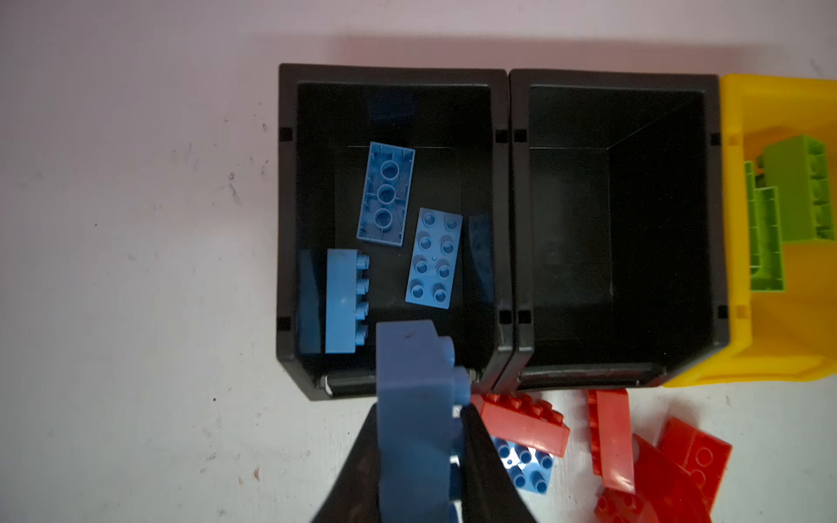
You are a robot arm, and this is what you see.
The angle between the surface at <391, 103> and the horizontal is 90 deg.
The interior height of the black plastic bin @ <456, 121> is 7.8 centimeters.
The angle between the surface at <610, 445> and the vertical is 60 deg.
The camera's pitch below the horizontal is 87 deg.
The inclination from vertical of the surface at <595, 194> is 89 deg.
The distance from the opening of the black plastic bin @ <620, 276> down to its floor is 7.5 centimeters.
